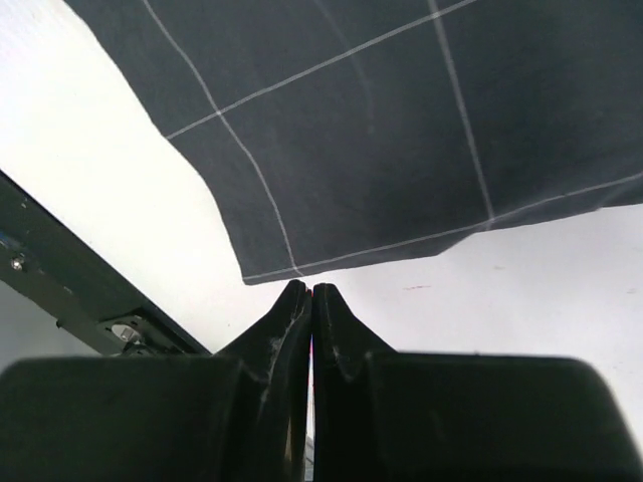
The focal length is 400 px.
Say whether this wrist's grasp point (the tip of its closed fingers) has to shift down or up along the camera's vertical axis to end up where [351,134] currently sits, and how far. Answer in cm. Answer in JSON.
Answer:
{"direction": "up", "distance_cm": 6.6}

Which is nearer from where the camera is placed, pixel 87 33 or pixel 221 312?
pixel 87 33

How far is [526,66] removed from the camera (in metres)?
0.15

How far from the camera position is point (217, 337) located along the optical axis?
357 millimetres

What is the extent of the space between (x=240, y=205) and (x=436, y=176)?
0.11 metres

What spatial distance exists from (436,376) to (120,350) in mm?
461

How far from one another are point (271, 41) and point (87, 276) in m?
0.27

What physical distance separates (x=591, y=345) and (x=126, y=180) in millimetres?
314

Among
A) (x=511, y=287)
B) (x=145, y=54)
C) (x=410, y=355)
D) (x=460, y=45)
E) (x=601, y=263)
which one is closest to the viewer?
(x=410, y=355)

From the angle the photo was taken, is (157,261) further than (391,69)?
Yes

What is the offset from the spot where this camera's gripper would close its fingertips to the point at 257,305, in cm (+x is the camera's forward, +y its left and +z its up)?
(15.8, 4.5, -3.4)

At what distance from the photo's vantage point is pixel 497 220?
0.643 ft

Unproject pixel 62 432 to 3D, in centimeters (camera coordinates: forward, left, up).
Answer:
(2.9, 1.9, -1.4)

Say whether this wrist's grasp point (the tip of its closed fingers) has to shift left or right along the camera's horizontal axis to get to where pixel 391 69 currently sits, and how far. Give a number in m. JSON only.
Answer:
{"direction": "right", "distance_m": 0.032}

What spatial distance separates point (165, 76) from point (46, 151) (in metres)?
0.12

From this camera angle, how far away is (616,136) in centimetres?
15.5

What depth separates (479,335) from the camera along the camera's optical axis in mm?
271

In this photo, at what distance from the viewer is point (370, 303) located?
10.77 inches

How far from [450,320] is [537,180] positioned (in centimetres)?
12.3

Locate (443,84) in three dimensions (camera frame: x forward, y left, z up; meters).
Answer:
(0.157, -0.050, 0.061)

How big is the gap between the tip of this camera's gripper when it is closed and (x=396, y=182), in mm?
75

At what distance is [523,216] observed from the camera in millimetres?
191

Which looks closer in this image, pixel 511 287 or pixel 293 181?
pixel 293 181

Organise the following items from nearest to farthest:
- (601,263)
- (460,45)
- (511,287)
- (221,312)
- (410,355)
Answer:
(410,355) < (460,45) < (601,263) < (511,287) < (221,312)

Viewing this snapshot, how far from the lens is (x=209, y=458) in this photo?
0.03m

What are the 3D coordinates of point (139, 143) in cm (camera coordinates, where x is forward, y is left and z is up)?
(21.9, 10.0, 5.3)

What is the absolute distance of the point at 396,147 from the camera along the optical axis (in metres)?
0.18
